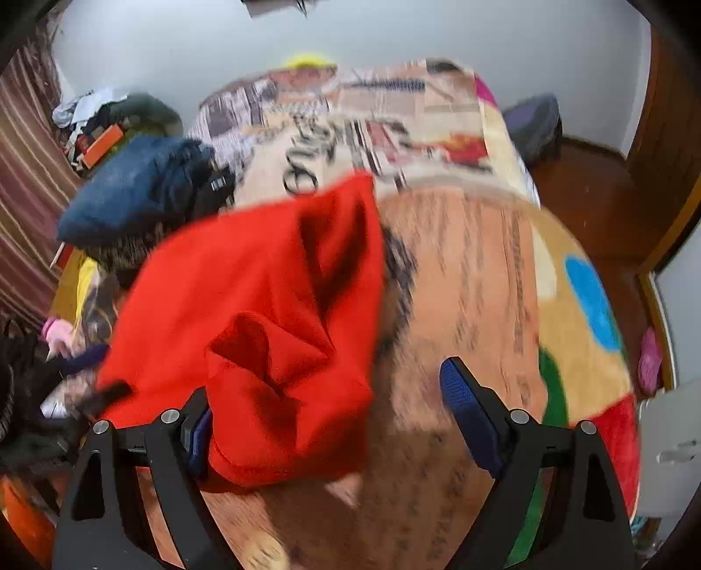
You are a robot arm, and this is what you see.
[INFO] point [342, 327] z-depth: 13.2 cm
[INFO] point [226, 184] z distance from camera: 36.2 cm
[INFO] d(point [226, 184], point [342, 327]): 33.9 cm
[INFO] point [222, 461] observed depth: 6.4 cm
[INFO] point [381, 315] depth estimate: 16.9 cm
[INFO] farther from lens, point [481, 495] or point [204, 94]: point [204, 94]
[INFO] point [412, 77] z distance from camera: 46.7 cm
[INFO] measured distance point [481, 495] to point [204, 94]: 178.9 cm
